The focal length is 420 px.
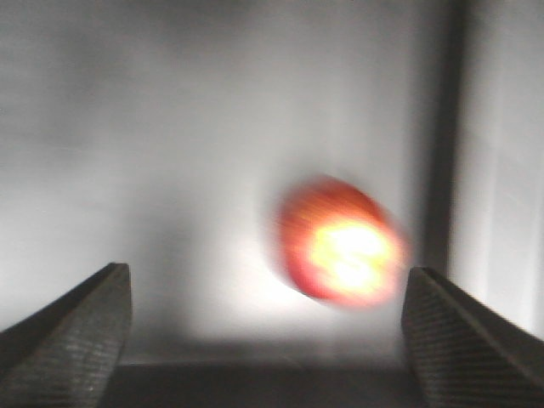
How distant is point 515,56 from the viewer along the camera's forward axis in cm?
23.6

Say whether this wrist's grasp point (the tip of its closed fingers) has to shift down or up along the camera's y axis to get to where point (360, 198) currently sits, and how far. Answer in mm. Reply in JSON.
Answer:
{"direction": "up", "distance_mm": 26}

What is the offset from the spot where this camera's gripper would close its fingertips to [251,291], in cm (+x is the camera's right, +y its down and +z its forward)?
(-1.6, 4.1, 17.9)

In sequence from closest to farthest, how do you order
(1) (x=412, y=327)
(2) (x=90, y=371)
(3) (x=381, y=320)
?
(2) (x=90, y=371), (1) (x=412, y=327), (3) (x=381, y=320)

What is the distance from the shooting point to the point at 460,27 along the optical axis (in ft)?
0.829

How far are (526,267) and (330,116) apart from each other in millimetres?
154

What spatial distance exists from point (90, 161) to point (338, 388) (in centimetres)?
21.9

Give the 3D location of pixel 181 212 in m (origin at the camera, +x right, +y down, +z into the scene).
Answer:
(-0.063, 0.014, 0.286)

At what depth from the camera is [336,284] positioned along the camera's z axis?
22.8 cm

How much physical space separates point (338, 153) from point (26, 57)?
0.210 meters

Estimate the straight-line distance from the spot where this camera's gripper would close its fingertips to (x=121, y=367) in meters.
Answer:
0.171

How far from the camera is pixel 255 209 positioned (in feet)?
0.950

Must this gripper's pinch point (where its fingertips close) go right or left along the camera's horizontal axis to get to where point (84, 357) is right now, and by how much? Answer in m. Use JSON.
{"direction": "left", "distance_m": 0.037}

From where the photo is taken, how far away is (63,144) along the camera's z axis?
10.82 inches

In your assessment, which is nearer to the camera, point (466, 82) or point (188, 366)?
point (466, 82)

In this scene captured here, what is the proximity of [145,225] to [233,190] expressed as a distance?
0.208 ft

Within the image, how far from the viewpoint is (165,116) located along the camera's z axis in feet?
0.911

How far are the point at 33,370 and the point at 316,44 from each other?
0.836 ft

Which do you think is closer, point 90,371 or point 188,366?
point 90,371

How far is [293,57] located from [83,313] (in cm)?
22.9

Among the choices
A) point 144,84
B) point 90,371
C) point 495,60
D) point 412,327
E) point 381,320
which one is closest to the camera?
point 90,371

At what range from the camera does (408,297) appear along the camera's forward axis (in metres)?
0.119

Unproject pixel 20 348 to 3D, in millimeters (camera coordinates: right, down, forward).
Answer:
(-44, 27, 74)

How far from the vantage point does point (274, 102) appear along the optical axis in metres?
0.282

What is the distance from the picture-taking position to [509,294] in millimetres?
259

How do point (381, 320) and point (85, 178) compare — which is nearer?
point (85, 178)

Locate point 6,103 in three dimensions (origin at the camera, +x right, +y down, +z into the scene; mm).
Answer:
(-170, -56, 270)
